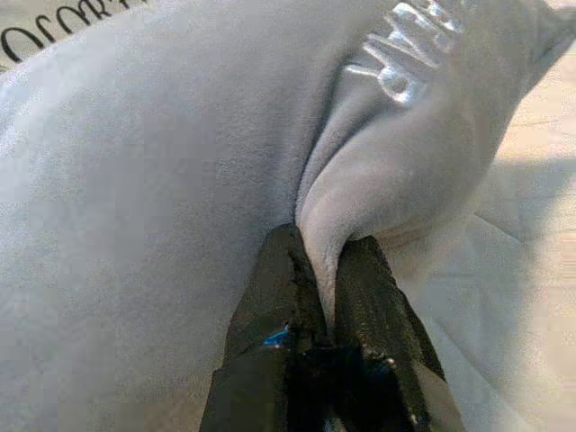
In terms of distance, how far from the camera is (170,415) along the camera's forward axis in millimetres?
84

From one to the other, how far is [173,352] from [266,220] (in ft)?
0.13

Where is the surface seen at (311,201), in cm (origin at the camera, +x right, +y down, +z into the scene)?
(0.6, -0.3, 8.9)

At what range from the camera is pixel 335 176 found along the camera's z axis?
0.293 ft

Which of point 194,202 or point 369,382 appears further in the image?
point 194,202

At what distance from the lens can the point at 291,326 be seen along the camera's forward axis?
0.06 metres

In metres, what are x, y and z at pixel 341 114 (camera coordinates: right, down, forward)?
(0.015, -0.028, 0.102)

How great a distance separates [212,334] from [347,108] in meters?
0.07

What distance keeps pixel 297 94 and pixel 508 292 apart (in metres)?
0.27

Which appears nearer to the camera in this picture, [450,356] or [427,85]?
[427,85]

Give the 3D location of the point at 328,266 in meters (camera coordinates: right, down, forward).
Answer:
(0.008, 0.010, 0.073)

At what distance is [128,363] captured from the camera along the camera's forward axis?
0.08 m

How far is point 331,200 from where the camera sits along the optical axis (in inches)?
3.23

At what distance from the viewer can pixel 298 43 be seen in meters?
0.11

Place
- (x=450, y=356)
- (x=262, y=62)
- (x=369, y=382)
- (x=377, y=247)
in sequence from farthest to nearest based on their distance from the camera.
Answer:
(x=450, y=356) > (x=262, y=62) > (x=377, y=247) > (x=369, y=382)

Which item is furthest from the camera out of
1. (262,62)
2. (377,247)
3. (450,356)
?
(450,356)

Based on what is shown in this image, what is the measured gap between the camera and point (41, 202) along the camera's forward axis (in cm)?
9.1

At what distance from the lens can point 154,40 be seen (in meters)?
0.11

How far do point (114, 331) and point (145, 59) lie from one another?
0.252 feet

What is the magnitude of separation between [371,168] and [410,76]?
0.04 m

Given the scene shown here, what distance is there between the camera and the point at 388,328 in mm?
62

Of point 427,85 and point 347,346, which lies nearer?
point 347,346

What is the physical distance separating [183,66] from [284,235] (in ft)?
0.20
